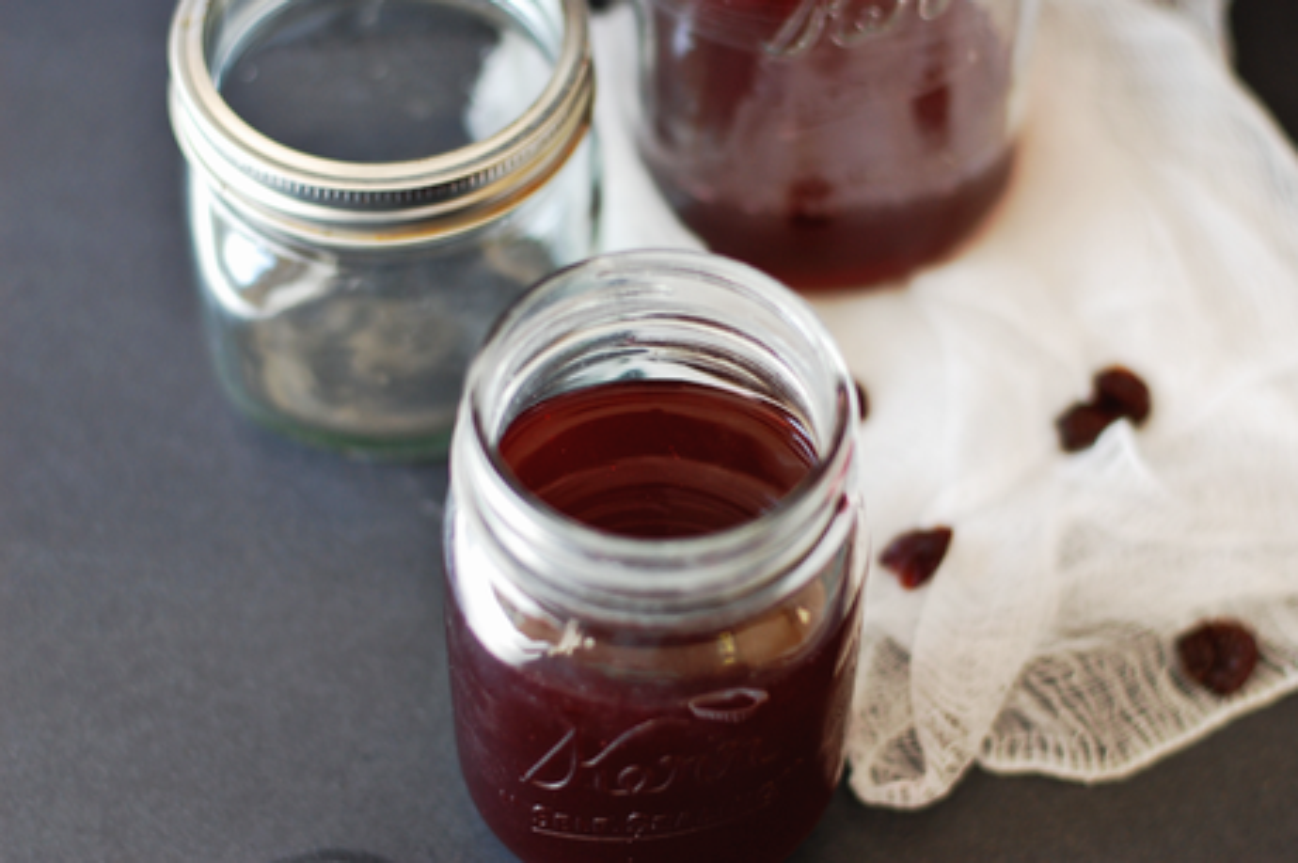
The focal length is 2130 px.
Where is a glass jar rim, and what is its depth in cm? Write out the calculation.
Position in the image: (661, 557)
Opposite edges: (478, 506), (856, 415)
Span in the image = √((856 − 478)² + (506 − 415)²) = 389 px
Physical span ≈ 6.9 cm
Distance from the camera = focal length × physical span ÷ span in the image = 2130 × 6.9 ÷ 389 = 37.8 cm
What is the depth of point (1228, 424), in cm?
50.0
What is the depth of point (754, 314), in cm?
41.3
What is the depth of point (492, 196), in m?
0.445
